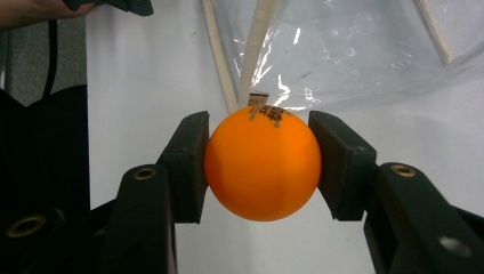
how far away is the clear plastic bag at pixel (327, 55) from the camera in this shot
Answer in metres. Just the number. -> 0.278
